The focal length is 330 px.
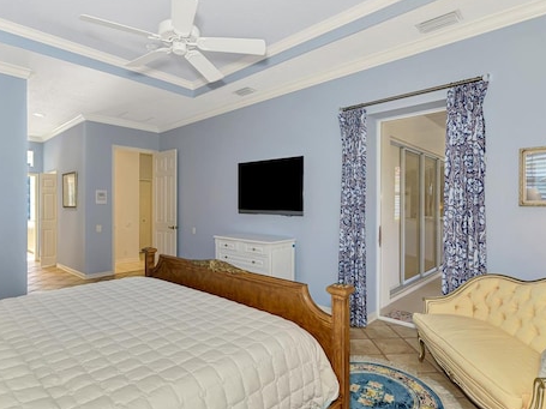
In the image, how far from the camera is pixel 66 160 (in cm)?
628

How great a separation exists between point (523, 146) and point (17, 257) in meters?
5.18

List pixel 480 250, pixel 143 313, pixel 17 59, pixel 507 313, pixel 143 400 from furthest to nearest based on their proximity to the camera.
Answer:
pixel 17 59
pixel 480 250
pixel 507 313
pixel 143 313
pixel 143 400

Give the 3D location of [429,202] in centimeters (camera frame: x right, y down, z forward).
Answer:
(263, -4, 553)

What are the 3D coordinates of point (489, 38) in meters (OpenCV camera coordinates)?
(1.78, -1.36, 2.72)

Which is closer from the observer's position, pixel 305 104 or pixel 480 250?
pixel 480 250

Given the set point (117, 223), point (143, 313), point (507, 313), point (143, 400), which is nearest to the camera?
point (143, 400)

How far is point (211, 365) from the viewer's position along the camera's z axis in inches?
50.0

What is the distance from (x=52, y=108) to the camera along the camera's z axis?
17.1ft

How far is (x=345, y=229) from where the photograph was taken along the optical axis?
3.53m

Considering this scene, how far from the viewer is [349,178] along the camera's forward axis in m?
3.53

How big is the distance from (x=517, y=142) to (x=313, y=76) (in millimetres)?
2166

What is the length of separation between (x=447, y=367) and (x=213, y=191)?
13.0 feet

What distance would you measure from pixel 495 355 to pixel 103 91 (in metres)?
4.95

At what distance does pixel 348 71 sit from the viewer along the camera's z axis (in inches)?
141

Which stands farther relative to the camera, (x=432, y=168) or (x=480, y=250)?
(x=432, y=168)

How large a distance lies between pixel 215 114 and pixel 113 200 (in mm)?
2529

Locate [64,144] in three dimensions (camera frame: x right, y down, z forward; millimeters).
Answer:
(-4057, -1161, 6375)

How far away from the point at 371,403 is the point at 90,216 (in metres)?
5.28

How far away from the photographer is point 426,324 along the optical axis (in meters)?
2.36

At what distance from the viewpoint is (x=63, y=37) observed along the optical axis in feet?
10.9

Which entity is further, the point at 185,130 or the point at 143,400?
the point at 185,130

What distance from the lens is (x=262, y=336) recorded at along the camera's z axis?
152 centimetres
